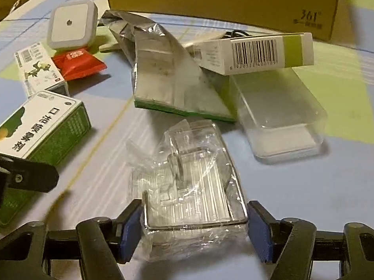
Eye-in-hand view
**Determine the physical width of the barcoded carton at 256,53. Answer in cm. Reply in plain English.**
For the barcoded carton at 256,53, the width is 2.5 centimeters.

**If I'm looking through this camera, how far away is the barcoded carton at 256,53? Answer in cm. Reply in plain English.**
The camera depth at the barcoded carton at 256,53 is 19.4 centimeters.

